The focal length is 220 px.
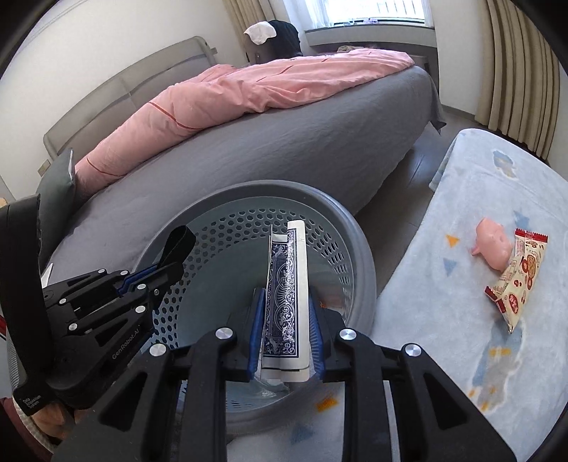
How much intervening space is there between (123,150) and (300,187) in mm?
499

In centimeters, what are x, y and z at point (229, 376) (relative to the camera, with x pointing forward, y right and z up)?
(6.3, -1.9, -4.8)

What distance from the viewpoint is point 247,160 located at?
31.6 centimetres

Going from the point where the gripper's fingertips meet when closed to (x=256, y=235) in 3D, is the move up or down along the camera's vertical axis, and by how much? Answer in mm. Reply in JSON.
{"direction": "up", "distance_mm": 40}

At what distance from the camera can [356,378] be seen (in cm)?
5.4

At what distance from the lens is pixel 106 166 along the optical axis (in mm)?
433

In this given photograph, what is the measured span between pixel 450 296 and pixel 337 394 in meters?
0.115

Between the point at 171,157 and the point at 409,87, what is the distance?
746mm

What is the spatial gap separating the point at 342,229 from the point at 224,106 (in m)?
0.349

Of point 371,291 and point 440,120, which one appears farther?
point 440,120

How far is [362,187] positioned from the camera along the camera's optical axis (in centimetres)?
50.2

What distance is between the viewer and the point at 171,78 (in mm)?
1453

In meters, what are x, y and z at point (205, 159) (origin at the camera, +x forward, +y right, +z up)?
(0.331, -0.132, 0.132)

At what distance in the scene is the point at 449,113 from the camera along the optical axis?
118.8cm

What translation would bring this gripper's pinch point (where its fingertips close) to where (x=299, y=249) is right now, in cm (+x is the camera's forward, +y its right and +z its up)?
(0.7, 0.8, 2.9)

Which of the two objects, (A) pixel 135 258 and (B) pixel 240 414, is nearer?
(B) pixel 240 414

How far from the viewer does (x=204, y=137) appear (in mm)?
393

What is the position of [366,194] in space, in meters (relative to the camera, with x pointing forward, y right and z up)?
(0.527, 0.210, 0.112)

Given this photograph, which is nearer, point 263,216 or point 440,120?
point 263,216

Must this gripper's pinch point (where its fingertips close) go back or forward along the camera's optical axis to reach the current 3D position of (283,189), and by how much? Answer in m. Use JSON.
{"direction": "forward", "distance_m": 0.113}

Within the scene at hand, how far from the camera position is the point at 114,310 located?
0.099 m

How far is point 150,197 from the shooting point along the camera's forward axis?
313 millimetres

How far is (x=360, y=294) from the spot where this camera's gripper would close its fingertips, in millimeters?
51

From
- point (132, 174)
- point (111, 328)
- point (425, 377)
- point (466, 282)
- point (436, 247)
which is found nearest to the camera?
point (425, 377)

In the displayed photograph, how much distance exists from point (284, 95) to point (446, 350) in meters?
0.455

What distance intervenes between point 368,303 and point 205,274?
0.255 meters

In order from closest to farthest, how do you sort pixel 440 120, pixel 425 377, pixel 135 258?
pixel 425 377 → pixel 135 258 → pixel 440 120
